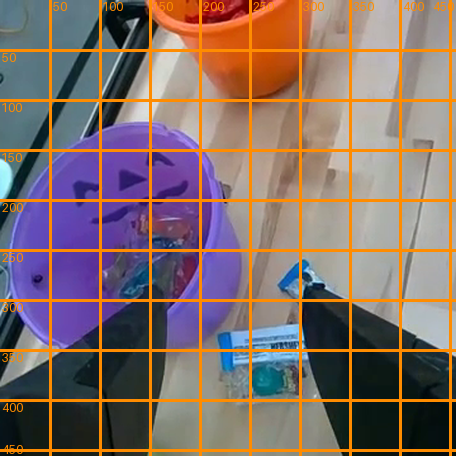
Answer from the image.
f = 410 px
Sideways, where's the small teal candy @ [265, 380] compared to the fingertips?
45 millimetres right
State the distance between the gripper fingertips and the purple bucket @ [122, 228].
327 millimetres
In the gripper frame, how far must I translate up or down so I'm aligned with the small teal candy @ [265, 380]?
179 millimetres down
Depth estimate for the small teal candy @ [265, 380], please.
344 millimetres
